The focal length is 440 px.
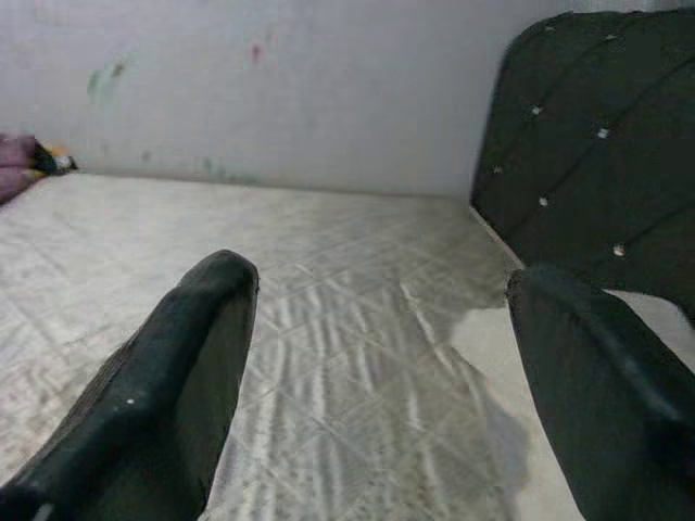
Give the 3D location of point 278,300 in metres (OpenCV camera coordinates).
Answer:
(-0.136, 0.085, 0.862)

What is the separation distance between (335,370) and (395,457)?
0.173m

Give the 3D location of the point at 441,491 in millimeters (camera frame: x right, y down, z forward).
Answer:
(114, 289, 543)

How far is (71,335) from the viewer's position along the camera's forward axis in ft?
2.348

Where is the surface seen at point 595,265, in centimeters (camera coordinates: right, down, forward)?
(47.0, 1.7, 83.9)

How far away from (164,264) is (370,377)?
0.513 m

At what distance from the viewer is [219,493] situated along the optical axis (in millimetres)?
509

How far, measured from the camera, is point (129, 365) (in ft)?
0.198

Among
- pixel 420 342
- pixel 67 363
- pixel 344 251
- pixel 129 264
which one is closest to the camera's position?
pixel 67 363

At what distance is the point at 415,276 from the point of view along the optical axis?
0.996 meters

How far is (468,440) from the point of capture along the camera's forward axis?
61.6cm

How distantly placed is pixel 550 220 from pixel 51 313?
1.004 m

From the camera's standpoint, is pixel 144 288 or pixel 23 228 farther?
pixel 23 228

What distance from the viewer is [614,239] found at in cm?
79.5

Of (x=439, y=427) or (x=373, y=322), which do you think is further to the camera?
(x=373, y=322)

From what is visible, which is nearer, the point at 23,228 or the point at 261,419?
the point at 261,419

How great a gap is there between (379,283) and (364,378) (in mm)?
291

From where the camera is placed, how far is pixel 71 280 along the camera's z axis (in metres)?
0.851

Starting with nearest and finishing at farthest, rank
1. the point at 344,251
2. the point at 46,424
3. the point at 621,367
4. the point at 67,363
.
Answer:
the point at 621,367 → the point at 46,424 → the point at 67,363 → the point at 344,251

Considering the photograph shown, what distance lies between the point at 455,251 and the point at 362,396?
1.871ft

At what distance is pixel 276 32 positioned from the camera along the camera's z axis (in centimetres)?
122.7

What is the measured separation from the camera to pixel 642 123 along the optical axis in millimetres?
744

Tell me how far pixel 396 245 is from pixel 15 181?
1.021m
